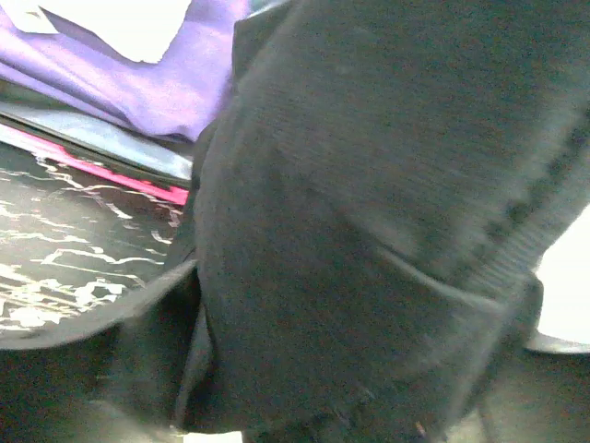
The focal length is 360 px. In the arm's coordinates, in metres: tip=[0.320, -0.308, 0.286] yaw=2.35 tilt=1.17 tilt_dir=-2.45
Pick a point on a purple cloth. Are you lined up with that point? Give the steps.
Purple cloth: pixel (167, 99)
Going straight down, the gripper lands at: (291, 271)
Error right in the image ≈ -0.092 m
Error up in the image ≈ 0.199 m
Image right, in the arm's axes = (cos(yaw), sin(yaw)) = (cos(2.35), sin(2.35)) = (-0.703, 0.711)
Image up, in the arm's axes = (-sin(yaw), cos(yaw)) = (-0.711, -0.703)
Move = error right × image right + error up × image up = -0.092 × (-0.703, 0.711) + 0.199 × (-0.711, -0.703) = (-0.077, -0.205) m
New position = tip + move = (0.320, -0.308) + (-0.077, -0.205) = (0.243, -0.513) m
Length of the move = √((-0.077)² + (-0.205)²) = 0.219 m
Lined up (within 0.02 m)? 0.219 ≥ 0.02, so no
